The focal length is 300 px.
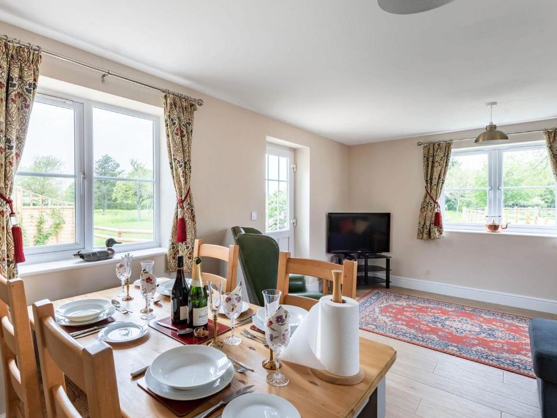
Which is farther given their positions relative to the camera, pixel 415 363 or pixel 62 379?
pixel 415 363

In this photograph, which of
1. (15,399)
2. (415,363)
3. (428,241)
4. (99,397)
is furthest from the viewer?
(428,241)

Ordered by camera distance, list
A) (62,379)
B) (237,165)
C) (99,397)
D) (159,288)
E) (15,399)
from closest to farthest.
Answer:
(99,397), (62,379), (15,399), (159,288), (237,165)

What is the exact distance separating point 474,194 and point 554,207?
0.90m

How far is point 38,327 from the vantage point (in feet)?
2.48

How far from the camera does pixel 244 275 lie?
2509 millimetres

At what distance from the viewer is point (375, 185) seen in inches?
207

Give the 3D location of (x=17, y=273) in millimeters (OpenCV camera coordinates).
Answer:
(-1519, 376, 1726)

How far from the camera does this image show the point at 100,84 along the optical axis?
215 centimetres

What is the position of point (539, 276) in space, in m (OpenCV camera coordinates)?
(3.35, 0.87, 3.98)

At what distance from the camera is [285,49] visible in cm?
209

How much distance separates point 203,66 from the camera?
236cm

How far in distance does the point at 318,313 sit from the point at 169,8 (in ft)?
5.74

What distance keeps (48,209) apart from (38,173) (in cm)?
25

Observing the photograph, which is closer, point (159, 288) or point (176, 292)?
point (176, 292)

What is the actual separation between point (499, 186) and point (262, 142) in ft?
11.3

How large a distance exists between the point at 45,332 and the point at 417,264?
5.01 meters

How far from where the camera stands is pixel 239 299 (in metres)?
1.21

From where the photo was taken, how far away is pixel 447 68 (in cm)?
241

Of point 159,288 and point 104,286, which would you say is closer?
point 159,288

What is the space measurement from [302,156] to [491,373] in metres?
3.22

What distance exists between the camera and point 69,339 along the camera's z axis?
0.64m

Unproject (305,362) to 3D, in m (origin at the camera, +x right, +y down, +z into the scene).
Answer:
(0.08, 0.49, 0.97)
